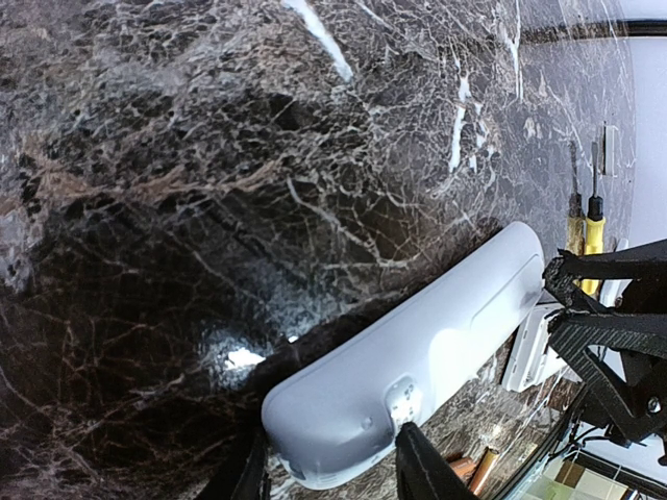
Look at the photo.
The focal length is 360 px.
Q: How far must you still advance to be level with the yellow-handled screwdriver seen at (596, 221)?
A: 17.0 cm.
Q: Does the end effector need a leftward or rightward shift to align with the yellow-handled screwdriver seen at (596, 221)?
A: Right.
